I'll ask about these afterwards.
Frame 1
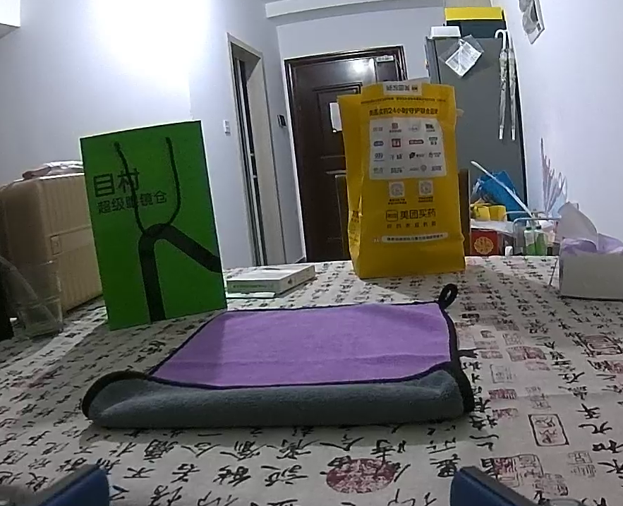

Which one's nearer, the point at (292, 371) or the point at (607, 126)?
the point at (292, 371)
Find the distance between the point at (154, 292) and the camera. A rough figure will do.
71 cm
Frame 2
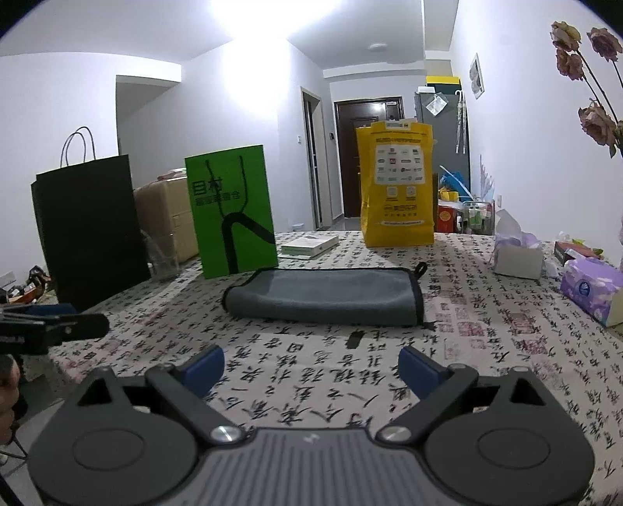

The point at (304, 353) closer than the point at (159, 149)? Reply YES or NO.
YES
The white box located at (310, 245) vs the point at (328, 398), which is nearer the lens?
the point at (328, 398)
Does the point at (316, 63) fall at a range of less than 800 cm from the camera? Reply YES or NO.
YES
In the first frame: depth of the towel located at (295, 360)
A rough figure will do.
48 cm
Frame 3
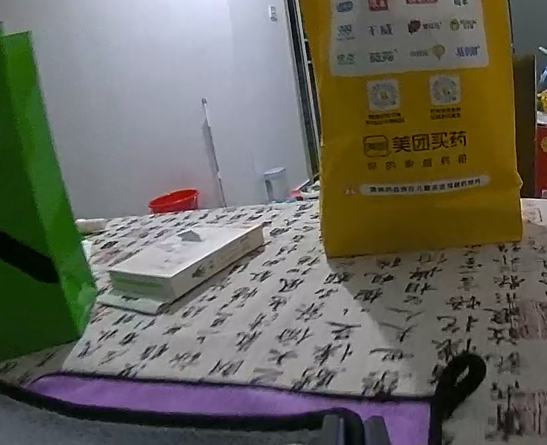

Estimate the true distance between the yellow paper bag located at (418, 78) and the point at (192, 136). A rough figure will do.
278 cm
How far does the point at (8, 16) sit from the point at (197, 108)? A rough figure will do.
198 cm
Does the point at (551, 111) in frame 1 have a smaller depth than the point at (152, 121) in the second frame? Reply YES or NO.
YES
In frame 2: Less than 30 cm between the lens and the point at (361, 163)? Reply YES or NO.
NO
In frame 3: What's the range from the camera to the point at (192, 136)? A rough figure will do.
303 cm
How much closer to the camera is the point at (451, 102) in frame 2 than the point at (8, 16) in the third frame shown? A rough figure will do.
82 cm
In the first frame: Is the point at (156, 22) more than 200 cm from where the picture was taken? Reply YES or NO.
YES
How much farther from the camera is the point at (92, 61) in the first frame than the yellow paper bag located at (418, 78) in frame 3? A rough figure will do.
286 cm
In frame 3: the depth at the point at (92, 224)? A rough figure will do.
74 cm
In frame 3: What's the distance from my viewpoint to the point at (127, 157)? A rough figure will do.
324 cm
